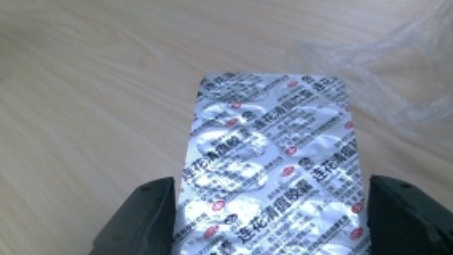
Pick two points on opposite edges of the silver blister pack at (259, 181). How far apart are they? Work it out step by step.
Actual size ≈ 5.0 cm
Edge pixels: (182, 178), (360, 185)
Apparent size = √((360 - 182)² + (185 - 178)²) = 178 px
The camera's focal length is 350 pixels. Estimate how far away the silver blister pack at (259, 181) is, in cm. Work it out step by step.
Depth = focal length × actual size / apparent size = 350 × 5.0 / 178 = 9.8 cm
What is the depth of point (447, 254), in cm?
6.6
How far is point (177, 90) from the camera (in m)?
0.266
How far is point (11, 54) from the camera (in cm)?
33.5
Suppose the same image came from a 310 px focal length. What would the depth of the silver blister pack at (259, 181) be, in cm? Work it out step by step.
Depth = focal length × actual size / apparent size = 310 × 5.0 / 178 = 8.7 cm
